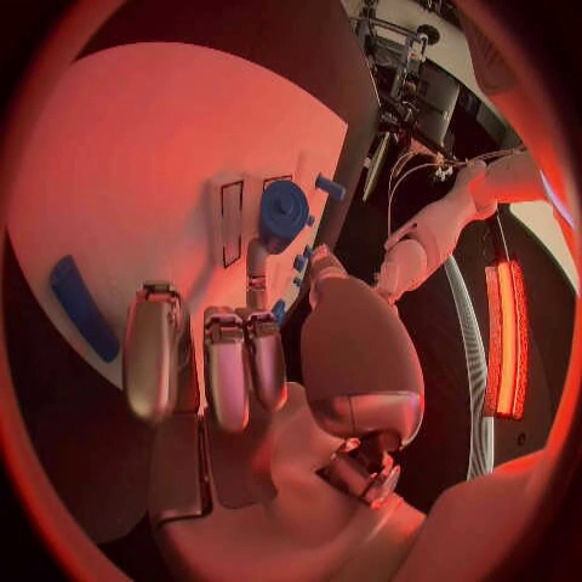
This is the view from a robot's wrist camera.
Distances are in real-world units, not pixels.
Q: Please determine how far apart the spot at pixel [193, 187] and the spot at pixel [218, 296] are.
A: Roughly 3.6 inches in a straight line.
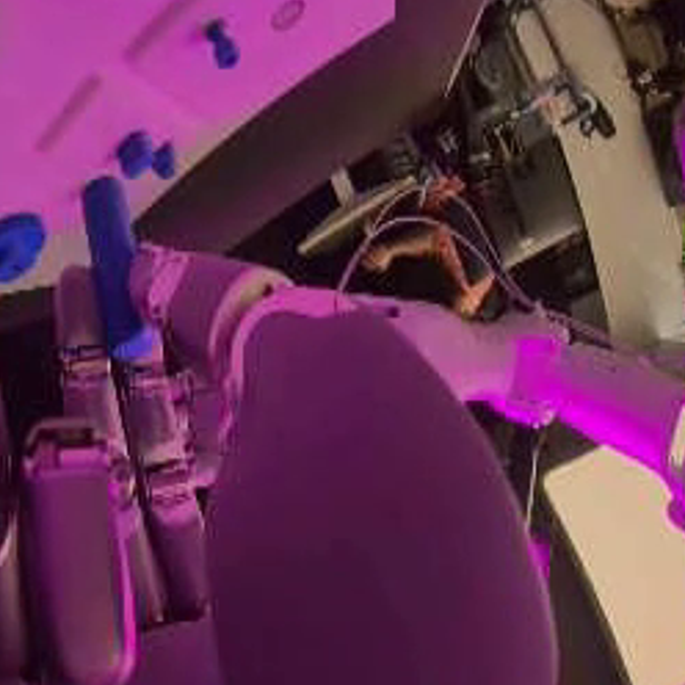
Q: Please determine how far apart the spot at pixel [62, 236] and the spot at pixel [401, 73] are.
A: Roughly 15.6 inches in a straight line.
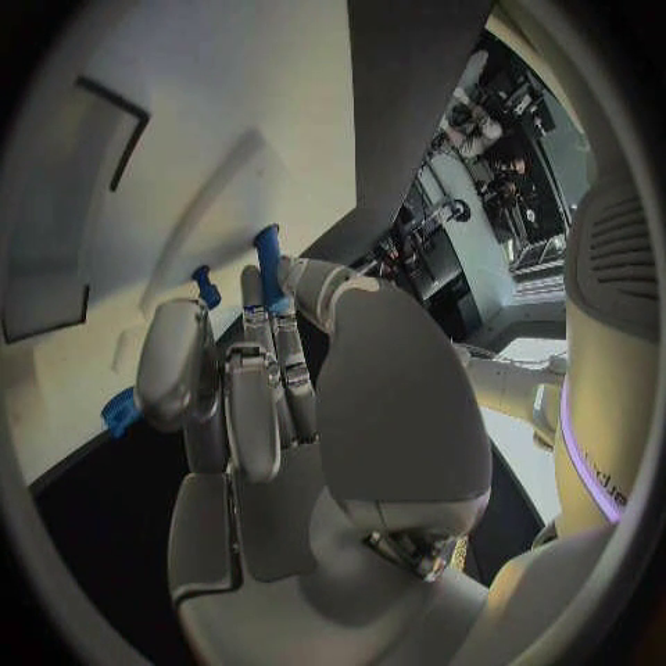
Q: Please determine how far apart the upright blue peg at pixel [267, 260] and the spot at pixel [383, 179] are.
A: Roughly 6.6 inches in a straight line.
